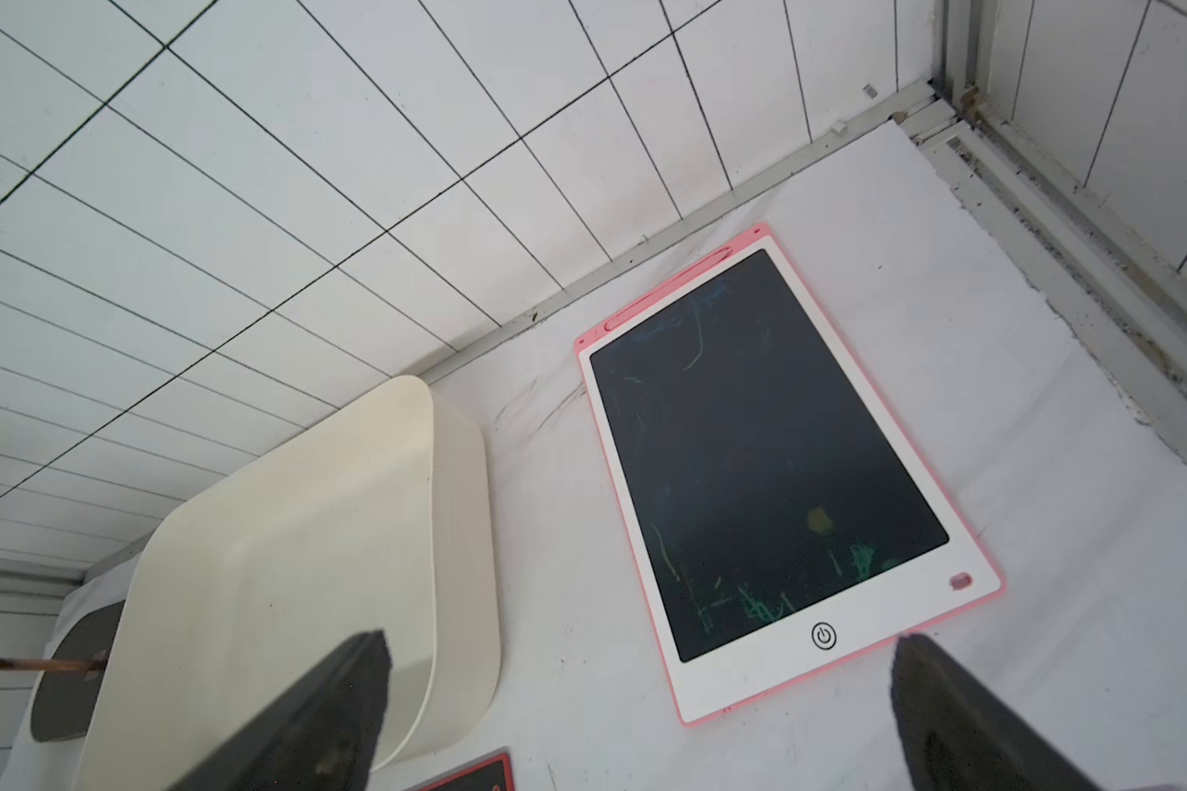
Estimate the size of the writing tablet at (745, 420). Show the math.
Real size ≈ 27.5 cm
Endpoints: (684, 273), (844, 656)
Size in the image = sqrt((844 - 684)^2 + (656 - 273)^2) = 415 px
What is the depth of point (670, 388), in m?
0.40
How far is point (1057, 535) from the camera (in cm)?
26.3
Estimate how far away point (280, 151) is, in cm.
35.9
